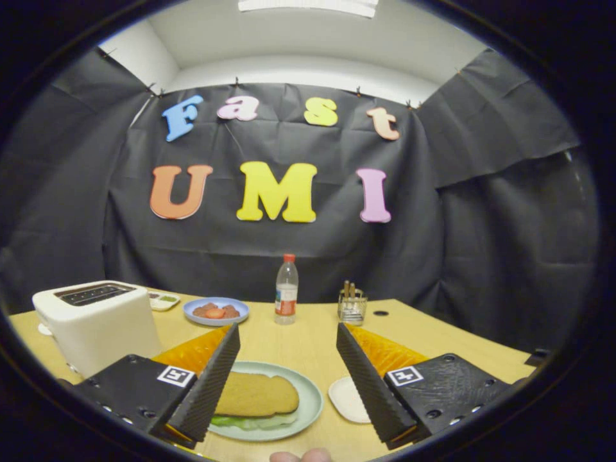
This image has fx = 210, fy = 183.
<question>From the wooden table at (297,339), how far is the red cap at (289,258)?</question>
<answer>259 millimetres</answer>
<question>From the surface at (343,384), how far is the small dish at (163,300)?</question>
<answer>638 millimetres</answer>
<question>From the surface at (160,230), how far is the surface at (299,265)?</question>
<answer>675 millimetres</answer>
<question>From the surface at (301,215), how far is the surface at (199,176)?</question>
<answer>532 millimetres</answer>
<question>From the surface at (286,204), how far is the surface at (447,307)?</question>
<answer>1031 millimetres</answer>
